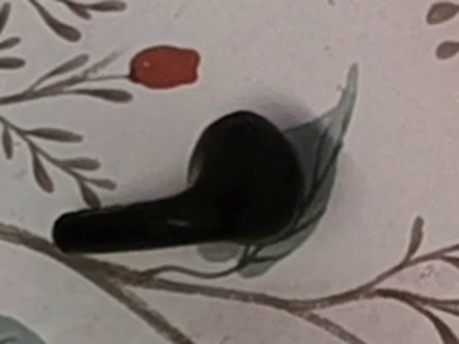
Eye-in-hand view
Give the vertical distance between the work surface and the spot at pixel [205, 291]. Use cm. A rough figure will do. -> 0
